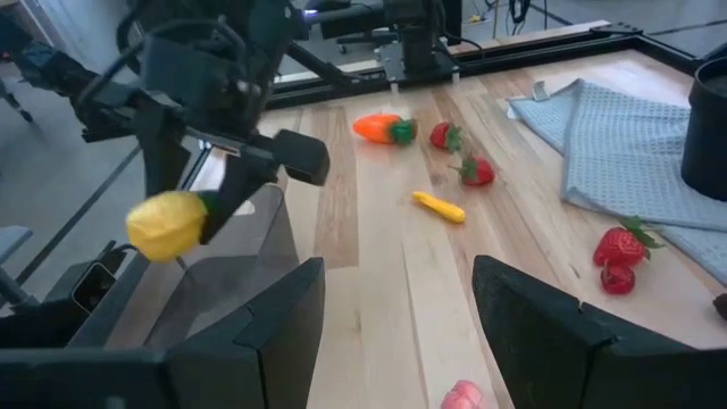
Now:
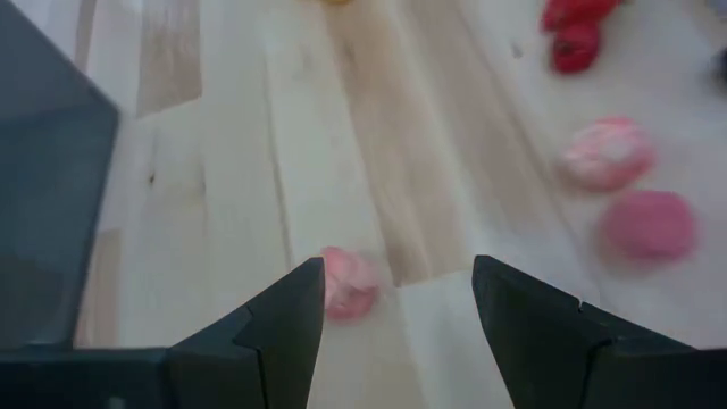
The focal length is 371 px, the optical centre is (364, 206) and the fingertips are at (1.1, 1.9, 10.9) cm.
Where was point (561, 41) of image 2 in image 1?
[609, 274]
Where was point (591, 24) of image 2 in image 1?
[627, 267]
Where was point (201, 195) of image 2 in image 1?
[358, 333]
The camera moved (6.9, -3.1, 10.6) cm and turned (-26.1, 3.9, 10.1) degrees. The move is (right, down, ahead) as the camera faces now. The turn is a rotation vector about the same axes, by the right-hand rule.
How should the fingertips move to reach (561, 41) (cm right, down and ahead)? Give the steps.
Same point in image 1: (609, 274)
Lens distortion: small, but the parallax is too slight for a reliable depth
Depth: about 17.7 cm
Right of the camera: about 9.5 cm
Down from the camera: about -8.0 cm
From the fingertips = (right, down, depth) - fingertips = (9.5, -8.0, 17.7) - (1.1, 1.9, 10.9) = (8.4, -9.9, 6.8) cm
Would the fingertips close on that exact spot? no
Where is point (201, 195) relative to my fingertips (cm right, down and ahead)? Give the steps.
Same point in image 1: (358, 333)
Lens distortion: small
Corrected for the turn = (358, 333) rotated by (26.1, -3.9, -10.1) degrees = (340, 161)
Disparity in x = 340 - 201 = 139 px
Pixels from centre = 340 - 364 = -24 px
Depth = (focal length * move right - pixels from centre * move ahead) / disparity = (371 * 6.9 - (-24) * 10.6) / 139 = (2559.9 - (-254.4)) / 139 = 2814.3 / 139 = 20.2 cm
Right of the camera = (x - centre x) * depth / focal length = (201 - 364) * 20.2 / 371 = -8.9 cm
Down from the camera = (y - centre y) * depth / focal length = (195 - 206) * 20.2 / 371 = -0.6 cm
From the fingertips = (right, down, depth) - fingertips = (-8.9, -0.6, 20.2) - (1.1, 1.9, 10.9) = (-10.0, -2.5, 9.3) cm
Would the fingertips close on that exact spot? no
